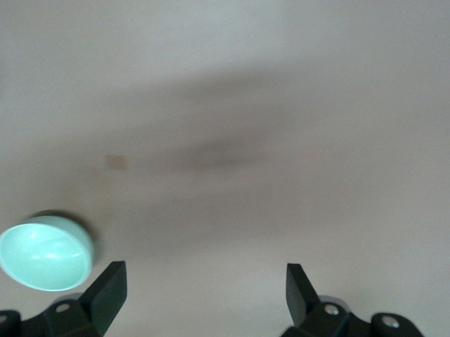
(1) how much further forward from the jaw tips to the green bowl at (47,250)
Solution: Around 276mm.
